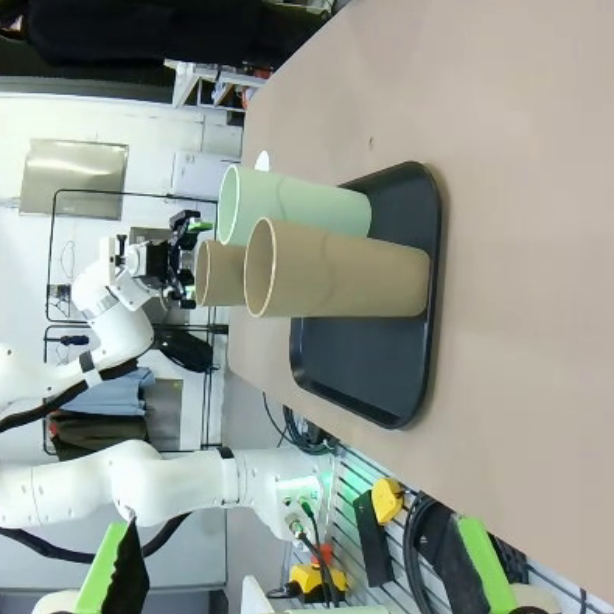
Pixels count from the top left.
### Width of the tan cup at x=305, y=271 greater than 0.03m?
Yes

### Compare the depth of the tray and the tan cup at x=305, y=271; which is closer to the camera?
The tan cup

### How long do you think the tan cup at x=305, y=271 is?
0.168m

